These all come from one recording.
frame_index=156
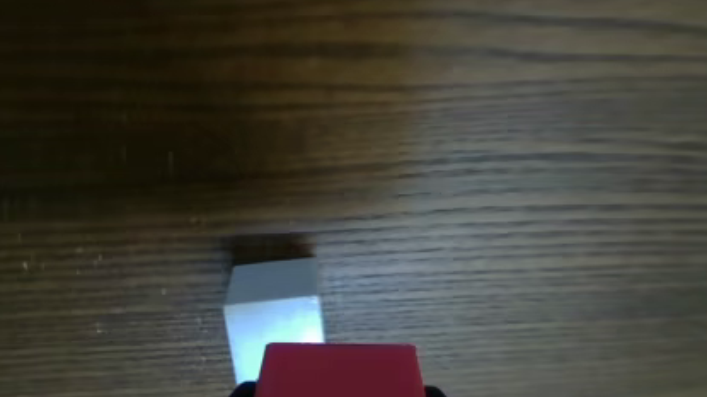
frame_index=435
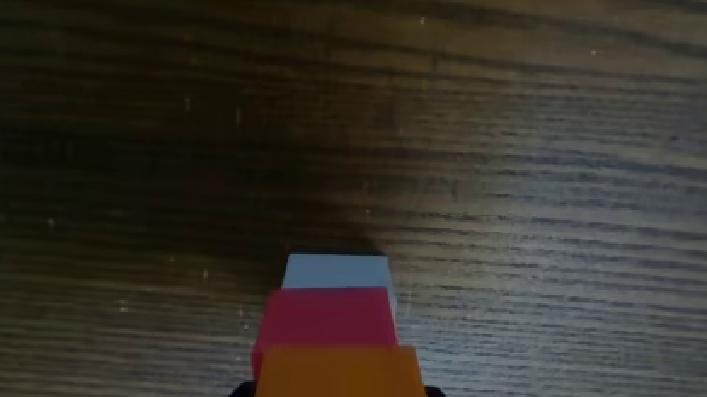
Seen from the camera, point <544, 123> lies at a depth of 0.139 meters.
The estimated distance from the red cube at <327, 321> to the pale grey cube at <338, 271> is 0.035 meters.
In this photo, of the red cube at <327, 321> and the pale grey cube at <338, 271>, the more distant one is the pale grey cube.
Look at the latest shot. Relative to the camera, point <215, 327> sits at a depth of 0.151 meters.
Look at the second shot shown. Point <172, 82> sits 0.134 meters from the camera.
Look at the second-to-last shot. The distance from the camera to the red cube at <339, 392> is 0.082 meters.
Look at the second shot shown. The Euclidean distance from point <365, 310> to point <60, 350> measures 0.100 meters.
